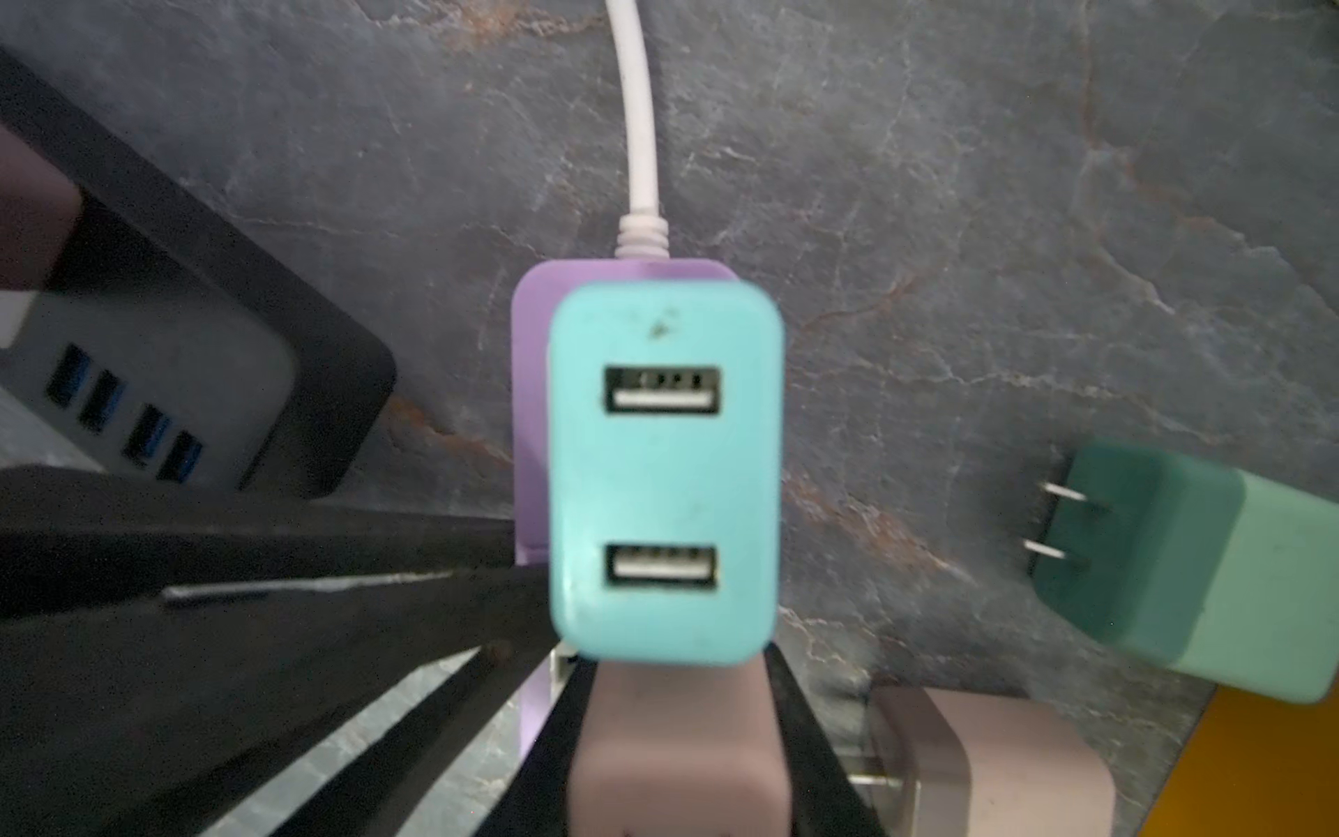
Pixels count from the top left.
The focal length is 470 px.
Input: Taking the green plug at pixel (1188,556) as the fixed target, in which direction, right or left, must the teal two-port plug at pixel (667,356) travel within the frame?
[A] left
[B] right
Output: [B]
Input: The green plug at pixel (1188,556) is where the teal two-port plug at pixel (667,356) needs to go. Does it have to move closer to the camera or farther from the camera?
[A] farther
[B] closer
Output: [A]
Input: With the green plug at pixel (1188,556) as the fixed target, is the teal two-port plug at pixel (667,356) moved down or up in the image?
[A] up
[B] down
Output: [B]
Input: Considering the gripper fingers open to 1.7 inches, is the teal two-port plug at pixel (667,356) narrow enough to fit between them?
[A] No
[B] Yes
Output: [B]
